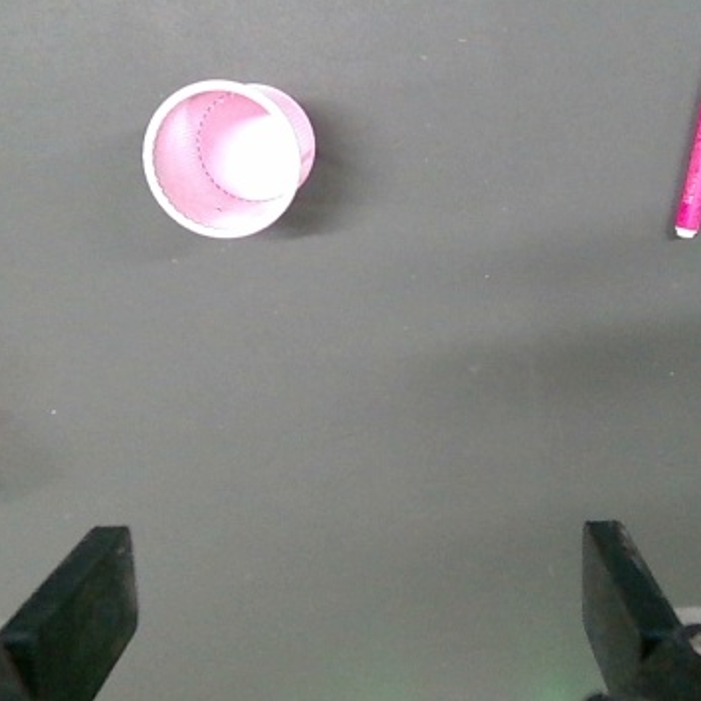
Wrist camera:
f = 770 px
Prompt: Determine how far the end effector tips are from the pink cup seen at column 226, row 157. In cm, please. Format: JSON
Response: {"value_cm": 41.3}

